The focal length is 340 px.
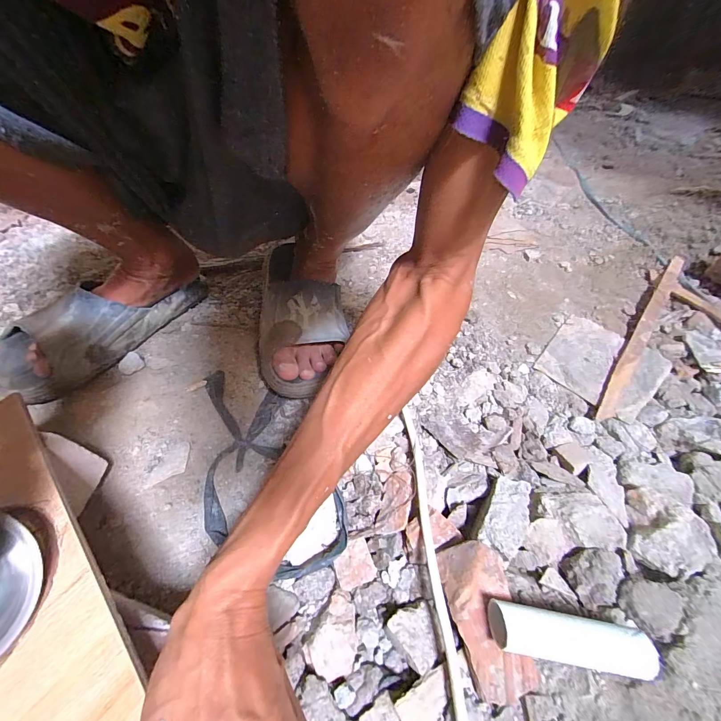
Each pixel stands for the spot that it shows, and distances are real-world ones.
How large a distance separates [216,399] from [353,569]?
0.256 meters

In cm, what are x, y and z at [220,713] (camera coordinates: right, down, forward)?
(-6.4, 16.2, 15.7)

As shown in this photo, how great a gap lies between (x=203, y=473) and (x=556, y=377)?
47.8 cm

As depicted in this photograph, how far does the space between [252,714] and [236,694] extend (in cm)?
1.2

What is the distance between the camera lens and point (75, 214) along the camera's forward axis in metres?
0.338

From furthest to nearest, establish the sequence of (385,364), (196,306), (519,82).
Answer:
(196,306) → (385,364) → (519,82)

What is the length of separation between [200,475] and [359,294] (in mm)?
373

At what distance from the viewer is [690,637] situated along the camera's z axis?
0.916 ft

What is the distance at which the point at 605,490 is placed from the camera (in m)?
0.380

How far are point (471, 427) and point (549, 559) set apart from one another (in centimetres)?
15.3

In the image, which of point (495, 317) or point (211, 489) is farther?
point (495, 317)

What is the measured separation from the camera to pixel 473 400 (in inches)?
17.86

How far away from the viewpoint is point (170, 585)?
1.016ft

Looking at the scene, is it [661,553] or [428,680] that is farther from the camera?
[661,553]

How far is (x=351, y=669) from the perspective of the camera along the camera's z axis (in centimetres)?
28.6

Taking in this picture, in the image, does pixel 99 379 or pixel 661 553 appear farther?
pixel 99 379

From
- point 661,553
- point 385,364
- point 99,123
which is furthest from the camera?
point 661,553

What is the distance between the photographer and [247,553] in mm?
194

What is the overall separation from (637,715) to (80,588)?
40.0cm

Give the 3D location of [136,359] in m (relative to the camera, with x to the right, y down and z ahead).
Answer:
(-0.304, -0.002, 0.462)

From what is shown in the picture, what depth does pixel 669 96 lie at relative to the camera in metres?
1.430

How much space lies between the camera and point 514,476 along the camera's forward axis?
15.04 inches

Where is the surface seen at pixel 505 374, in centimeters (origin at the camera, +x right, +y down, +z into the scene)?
(20.9, 2.1, 48.9)
